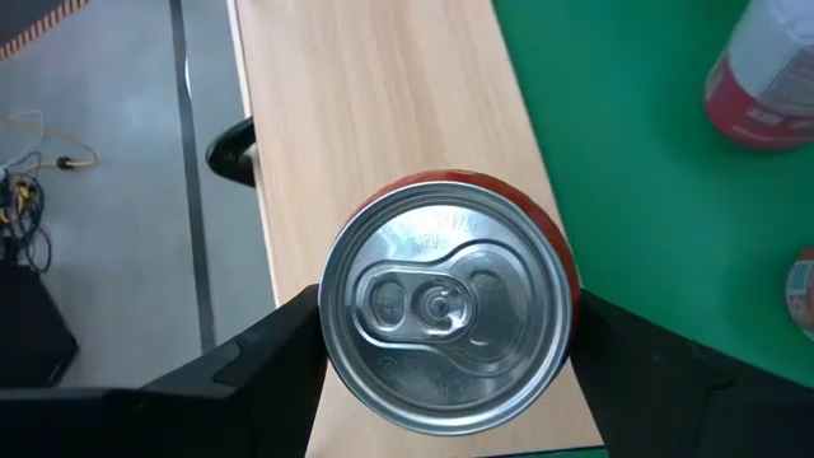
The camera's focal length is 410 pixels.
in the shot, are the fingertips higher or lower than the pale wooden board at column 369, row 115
lower
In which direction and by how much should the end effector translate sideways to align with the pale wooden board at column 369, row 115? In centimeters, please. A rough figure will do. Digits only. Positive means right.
-4
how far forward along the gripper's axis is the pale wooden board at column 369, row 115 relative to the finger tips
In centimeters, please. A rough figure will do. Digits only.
20
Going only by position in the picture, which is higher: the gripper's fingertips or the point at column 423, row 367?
the gripper's fingertips
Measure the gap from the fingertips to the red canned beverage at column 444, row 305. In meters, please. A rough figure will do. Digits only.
0.02
